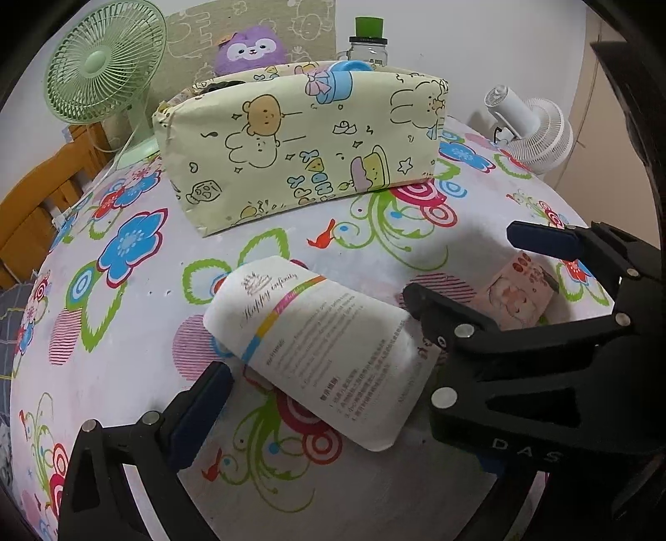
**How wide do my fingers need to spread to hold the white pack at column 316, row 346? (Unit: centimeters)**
About 5.9 centimeters

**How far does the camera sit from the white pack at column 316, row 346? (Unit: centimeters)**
About 10.9 centimeters

